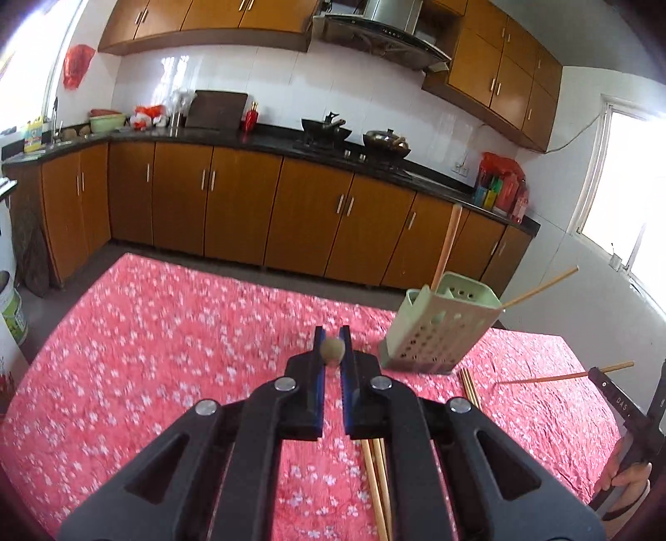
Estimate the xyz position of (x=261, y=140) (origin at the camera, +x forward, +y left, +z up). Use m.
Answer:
(1.307, 0.411, 0.765)

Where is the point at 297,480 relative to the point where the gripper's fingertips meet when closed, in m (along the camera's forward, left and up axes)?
(0.054, 0.033, -0.166)

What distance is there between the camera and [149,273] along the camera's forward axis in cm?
35.8

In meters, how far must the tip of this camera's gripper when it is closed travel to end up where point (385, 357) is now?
0.248

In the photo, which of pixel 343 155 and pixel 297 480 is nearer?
pixel 297 480

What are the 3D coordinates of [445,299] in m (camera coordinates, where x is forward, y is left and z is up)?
(0.271, -0.130, -0.031)

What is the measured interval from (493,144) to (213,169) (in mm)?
2210

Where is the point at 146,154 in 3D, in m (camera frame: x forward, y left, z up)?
(1.051, 1.051, 0.663)

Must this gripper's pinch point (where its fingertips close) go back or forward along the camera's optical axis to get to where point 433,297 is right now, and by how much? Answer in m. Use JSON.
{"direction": "forward", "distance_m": 0.140}

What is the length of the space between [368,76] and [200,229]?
1551 millimetres

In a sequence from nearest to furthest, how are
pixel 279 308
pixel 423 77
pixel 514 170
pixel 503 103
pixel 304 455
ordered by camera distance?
pixel 304 455, pixel 279 308, pixel 503 103, pixel 423 77, pixel 514 170

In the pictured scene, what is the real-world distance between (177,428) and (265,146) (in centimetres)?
133.1

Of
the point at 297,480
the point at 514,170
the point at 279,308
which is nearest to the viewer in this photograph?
the point at 297,480

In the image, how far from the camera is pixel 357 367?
9.0cm

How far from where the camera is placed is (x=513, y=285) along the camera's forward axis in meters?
1.762

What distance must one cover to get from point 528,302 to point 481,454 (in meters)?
2.166

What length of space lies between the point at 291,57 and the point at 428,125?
114.7cm

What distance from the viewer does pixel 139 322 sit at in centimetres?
27.4

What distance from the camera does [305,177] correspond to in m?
1.266

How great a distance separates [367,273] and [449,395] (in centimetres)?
132.5

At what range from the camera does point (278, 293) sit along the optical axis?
423 mm

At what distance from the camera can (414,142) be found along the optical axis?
5.644 ft

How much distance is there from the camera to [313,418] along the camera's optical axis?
6.7 centimetres

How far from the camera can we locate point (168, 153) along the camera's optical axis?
42.47 inches

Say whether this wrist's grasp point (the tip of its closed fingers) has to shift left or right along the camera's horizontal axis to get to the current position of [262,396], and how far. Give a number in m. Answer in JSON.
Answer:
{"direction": "left", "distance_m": 0.021}

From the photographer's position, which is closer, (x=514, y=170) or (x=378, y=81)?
(x=378, y=81)
